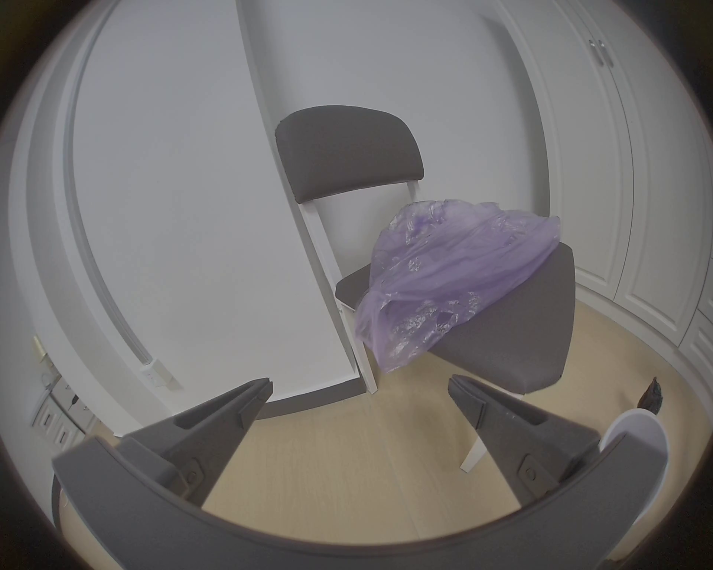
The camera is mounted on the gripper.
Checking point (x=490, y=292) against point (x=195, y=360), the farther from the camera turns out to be point (x=195, y=360).
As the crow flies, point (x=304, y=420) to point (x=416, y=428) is 369 millimetres.
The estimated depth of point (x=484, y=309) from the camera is 208 millimetres.
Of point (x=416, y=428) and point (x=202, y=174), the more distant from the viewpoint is point (x=416, y=428).
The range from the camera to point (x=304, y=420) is 566 millimetres.
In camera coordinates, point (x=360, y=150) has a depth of 370 millimetres.
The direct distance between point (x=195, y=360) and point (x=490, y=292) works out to 723 millimetres.
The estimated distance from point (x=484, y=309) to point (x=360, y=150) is 395 millimetres.
